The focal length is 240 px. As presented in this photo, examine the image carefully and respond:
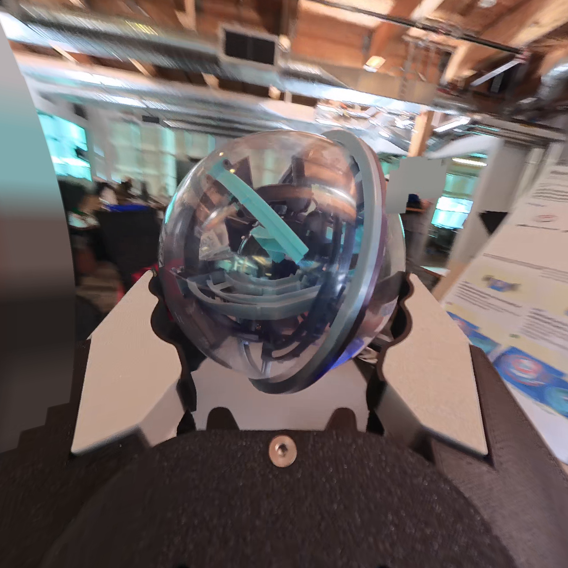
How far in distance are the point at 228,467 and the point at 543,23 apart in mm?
4376

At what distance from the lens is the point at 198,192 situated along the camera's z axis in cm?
12.2

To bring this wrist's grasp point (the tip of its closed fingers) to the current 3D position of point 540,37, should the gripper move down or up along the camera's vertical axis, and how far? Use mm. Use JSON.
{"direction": "up", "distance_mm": 3125}

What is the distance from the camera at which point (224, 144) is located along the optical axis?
0.127m

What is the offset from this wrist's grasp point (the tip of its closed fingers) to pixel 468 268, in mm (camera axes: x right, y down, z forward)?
(402, -20, 366)

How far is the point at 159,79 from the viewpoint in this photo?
4595mm

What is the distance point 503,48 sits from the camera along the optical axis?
2470 mm

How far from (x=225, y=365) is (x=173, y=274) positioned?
0.177 ft

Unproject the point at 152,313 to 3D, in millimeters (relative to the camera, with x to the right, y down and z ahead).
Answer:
(-50, 11, 91)

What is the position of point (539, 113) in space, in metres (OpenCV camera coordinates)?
(3.691, -2.464, 3.444)

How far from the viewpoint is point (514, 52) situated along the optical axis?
2.521 metres

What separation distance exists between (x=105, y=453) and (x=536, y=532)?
0.085 metres

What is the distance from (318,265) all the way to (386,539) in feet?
0.269

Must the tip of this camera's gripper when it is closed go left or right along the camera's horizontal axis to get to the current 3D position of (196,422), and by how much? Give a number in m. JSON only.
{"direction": "left", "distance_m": 0.178}

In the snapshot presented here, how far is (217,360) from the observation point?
0.125 m

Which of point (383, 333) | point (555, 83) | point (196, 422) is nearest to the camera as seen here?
point (196, 422)

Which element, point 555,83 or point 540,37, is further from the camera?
point 540,37

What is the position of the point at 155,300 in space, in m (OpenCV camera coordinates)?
(-0.053, 0.007, 0.098)

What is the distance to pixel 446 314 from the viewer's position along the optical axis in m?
0.093

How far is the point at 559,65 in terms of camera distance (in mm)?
2479

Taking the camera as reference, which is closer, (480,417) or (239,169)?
(480,417)

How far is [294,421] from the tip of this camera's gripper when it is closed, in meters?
0.476

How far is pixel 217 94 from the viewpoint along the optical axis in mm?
4796

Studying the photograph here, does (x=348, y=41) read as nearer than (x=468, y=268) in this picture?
No

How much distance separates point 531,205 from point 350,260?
0.612 m

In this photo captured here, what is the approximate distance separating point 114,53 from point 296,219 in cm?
436.4

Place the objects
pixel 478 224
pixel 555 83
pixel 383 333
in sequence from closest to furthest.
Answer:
pixel 383 333, pixel 555 83, pixel 478 224
